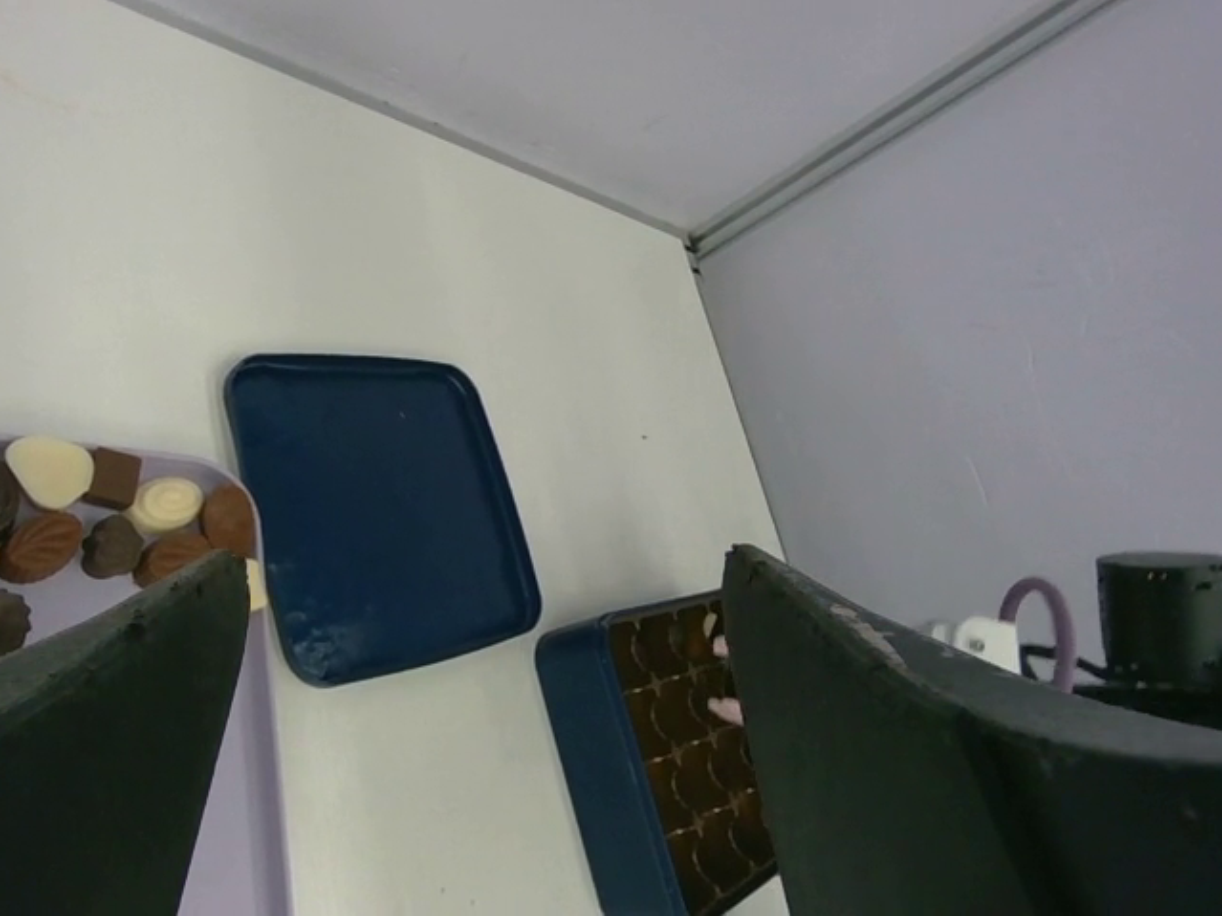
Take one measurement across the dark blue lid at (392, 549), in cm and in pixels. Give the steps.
Physical size ≈ 18.9 cm
Edge pixels: (344, 357), (421, 664)
Size in the image = √((421 - 344)² + (664 - 357)²) = 317 px
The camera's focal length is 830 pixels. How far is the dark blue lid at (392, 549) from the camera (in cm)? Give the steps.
Distance = focal length · physical size / size in the image = 830 · 18.9 / 317 = 49.5 cm
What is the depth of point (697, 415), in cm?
78.3
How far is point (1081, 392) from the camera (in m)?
0.703
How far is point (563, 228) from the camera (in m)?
0.744
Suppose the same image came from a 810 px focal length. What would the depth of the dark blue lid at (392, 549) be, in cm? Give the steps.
Distance = focal length · physical size / size in the image = 810 · 18.9 / 317 = 48.3 cm
